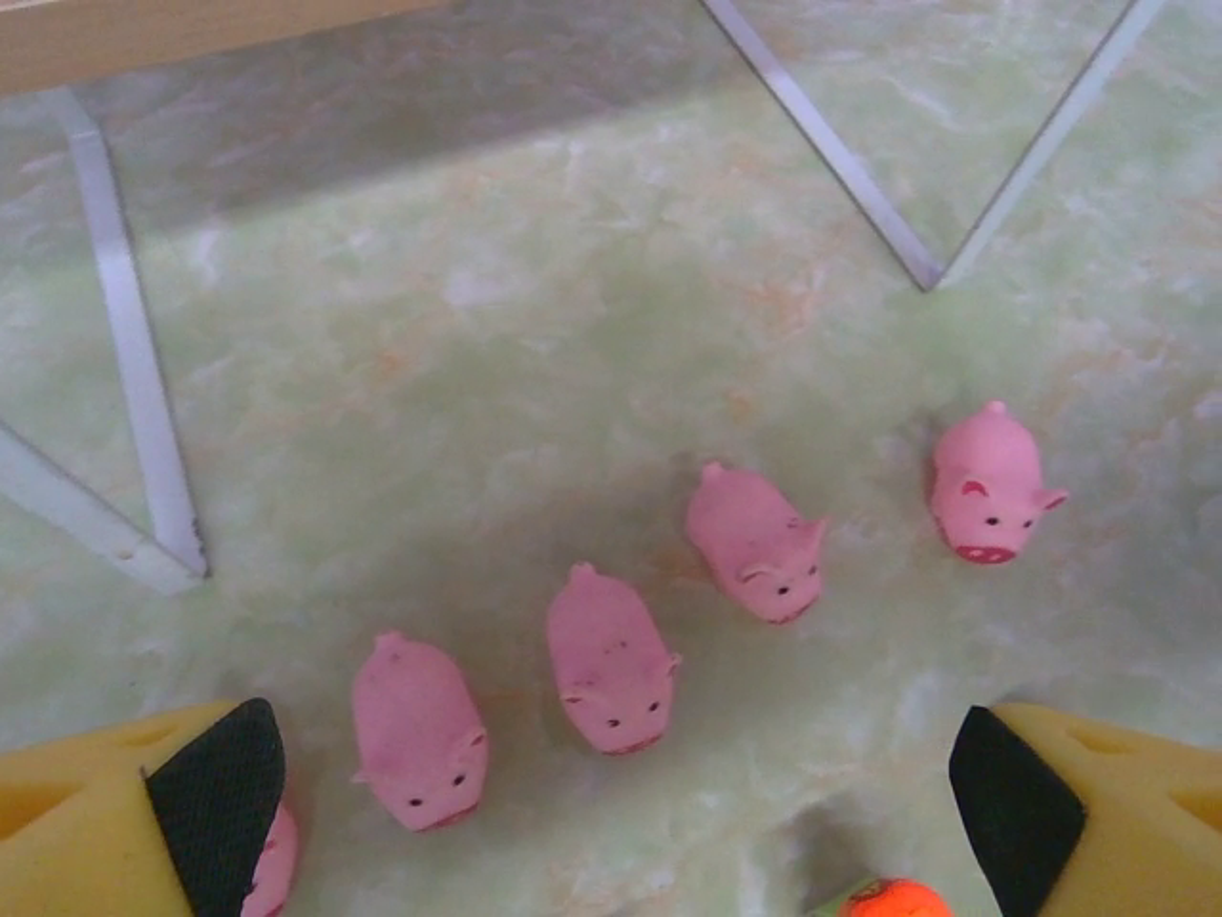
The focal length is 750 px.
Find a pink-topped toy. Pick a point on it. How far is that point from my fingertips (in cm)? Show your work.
Where the fingertips would meet: pixel (619, 692), depth ≈ 9.5 cm
Pink-topped toy: pixel (990, 497), depth ≈ 22.4 cm
Forward = object depth − fingertip depth = 22.4 − 9.5 = 12.9 cm
Right of the fingertips ≈ 11.2 cm
Down from the fingertips ≈ -1.8 cm
Total distance = √(forward² + right² + down²) = √(12.9² + 11.2² + (-1.8)²) = 17.2 cm
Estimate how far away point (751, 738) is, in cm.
21.3
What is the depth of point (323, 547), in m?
0.230
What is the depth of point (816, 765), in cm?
21.1
